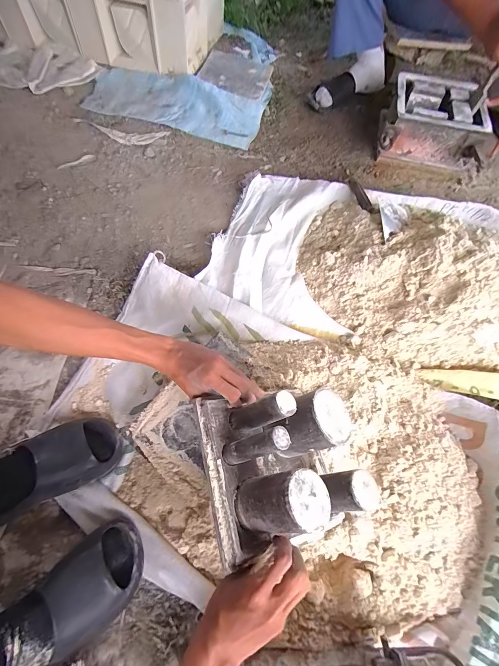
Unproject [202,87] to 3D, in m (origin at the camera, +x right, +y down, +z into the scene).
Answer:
(-0.159, -0.799, 0.968)

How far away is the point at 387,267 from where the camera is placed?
2.170 feet

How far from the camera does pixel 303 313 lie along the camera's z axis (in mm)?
671

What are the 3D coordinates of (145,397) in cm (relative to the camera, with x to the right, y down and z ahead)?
(-19.9, 12.1, 55.2)

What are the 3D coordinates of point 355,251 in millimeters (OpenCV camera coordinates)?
(227, -181, 691)

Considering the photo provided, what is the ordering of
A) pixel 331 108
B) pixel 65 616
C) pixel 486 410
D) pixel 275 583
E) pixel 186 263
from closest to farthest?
pixel 275 583 → pixel 65 616 → pixel 486 410 → pixel 186 263 → pixel 331 108

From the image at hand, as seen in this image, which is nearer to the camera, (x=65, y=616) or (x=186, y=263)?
(x=65, y=616)

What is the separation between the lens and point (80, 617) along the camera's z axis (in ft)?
1.260

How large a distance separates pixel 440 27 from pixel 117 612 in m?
1.648

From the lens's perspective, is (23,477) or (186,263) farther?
(186,263)

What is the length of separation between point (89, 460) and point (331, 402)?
39.0cm

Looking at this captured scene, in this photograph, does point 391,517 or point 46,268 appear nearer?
point 391,517

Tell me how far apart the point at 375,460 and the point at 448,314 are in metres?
0.319

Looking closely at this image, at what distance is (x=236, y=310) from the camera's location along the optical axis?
61.3 centimetres

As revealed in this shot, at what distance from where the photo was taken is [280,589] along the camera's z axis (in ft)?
1.021

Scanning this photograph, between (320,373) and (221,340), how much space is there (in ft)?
0.626

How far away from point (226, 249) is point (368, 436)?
0.487m

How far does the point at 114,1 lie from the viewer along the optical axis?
912mm

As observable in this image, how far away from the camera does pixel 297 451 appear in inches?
16.62

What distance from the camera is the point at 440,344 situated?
2.077 ft

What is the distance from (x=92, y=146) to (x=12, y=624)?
1.062 meters

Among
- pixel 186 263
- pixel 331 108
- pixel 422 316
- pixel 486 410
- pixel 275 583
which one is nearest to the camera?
pixel 275 583

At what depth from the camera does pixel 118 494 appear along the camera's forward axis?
18.86 inches
